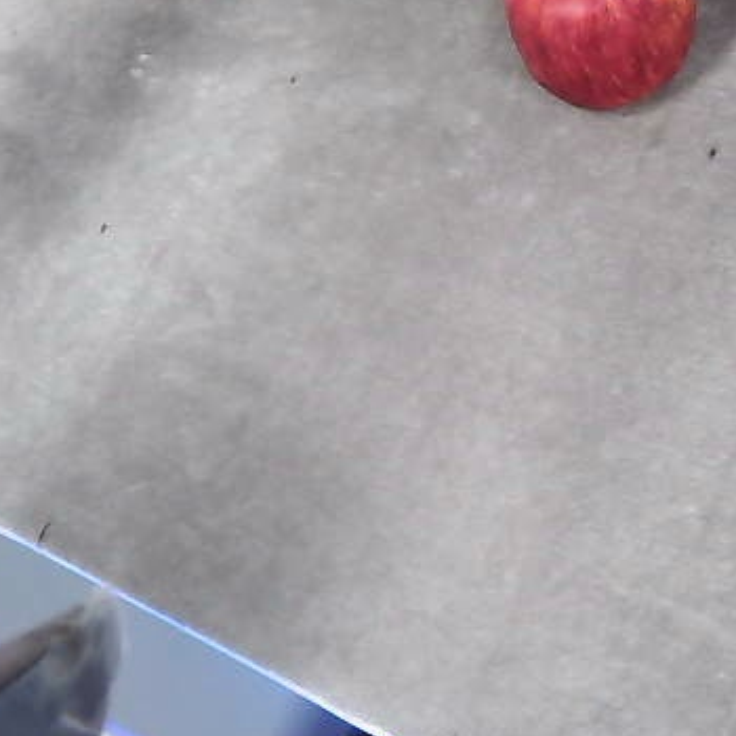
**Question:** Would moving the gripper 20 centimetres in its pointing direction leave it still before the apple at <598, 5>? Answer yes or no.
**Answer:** Yes.

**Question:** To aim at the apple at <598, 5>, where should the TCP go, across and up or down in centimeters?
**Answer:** Right by 5 centimetres / up by 9 centimetres.

